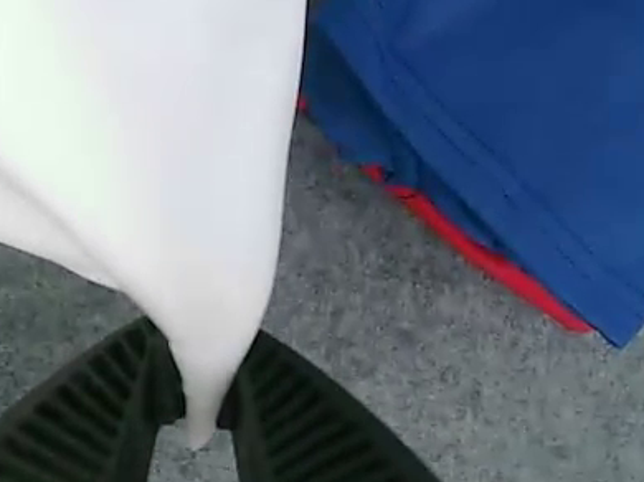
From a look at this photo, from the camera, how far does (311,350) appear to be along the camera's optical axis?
0.926 ft

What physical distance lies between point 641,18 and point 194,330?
0.615 ft

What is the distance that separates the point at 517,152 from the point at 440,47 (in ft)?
0.140

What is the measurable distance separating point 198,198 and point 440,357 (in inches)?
7.42

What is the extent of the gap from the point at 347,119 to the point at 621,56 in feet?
0.291

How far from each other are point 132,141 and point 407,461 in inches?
2.84

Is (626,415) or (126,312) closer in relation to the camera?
(126,312)

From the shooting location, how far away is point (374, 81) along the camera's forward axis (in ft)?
0.710

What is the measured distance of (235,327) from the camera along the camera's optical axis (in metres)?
0.130

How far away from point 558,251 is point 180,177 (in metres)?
0.158

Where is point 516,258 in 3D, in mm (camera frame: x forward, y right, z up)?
(252, 63, -6)

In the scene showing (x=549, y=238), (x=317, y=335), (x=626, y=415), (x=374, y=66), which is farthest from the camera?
(x=626, y=415)

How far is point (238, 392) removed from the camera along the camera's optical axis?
11.5 centimetres

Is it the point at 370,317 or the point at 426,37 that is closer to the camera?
the point at 426,37

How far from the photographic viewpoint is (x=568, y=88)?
0.241 meters

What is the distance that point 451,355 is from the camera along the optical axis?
30.1 centimetres

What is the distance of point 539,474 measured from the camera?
331mm

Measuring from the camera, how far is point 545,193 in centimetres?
24.6

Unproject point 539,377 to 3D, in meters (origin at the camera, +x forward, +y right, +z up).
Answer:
(0.316, 0.088, -0.055)

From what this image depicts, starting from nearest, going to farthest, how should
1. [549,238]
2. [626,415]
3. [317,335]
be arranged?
[549,238], [317,335], [626,415]

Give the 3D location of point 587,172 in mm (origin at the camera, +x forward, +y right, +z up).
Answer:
(248, 85, 22)

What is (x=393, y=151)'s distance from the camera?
0.785 feet
